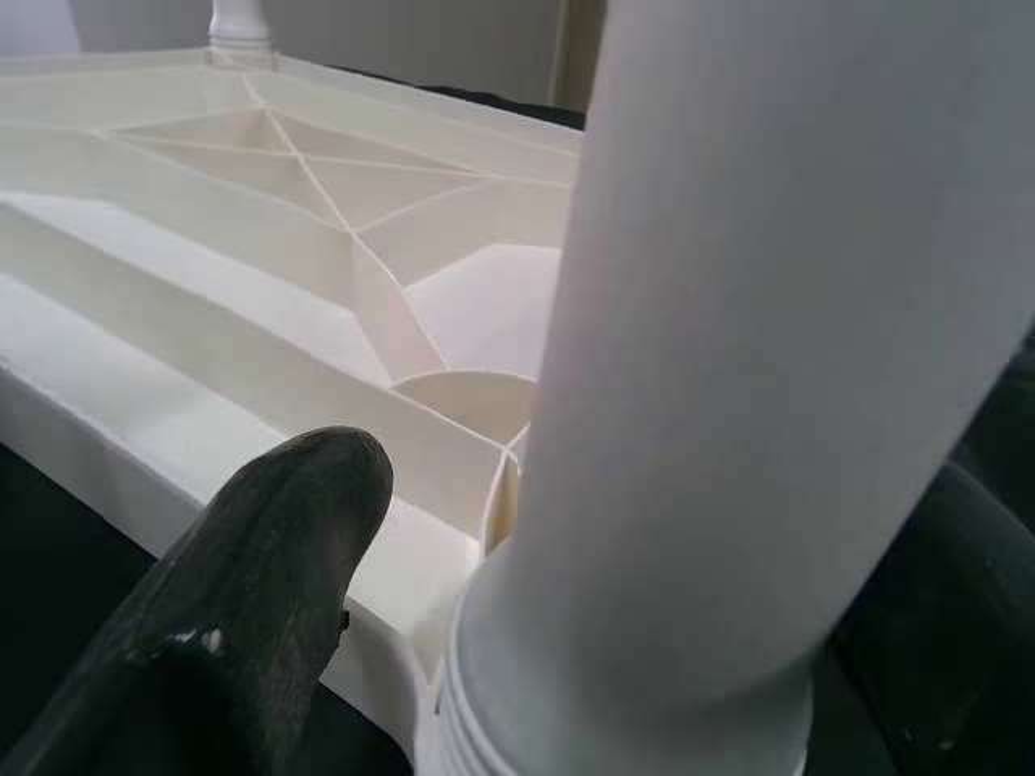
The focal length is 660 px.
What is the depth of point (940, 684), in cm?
6.1
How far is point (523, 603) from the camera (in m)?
0.07
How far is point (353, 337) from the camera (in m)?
0.21
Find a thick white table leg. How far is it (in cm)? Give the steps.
Pixel: (676, 577)
Edges: (550, 339), (954, 440)
Apparent size = sqrt((954 - 550)^2 + (440 - 339)^2) = 416 px
Physical size: about 3.6 cm
Depth = focal length * physical size / apparent size = 660 * 3.6 / 416 = 5.7 cm
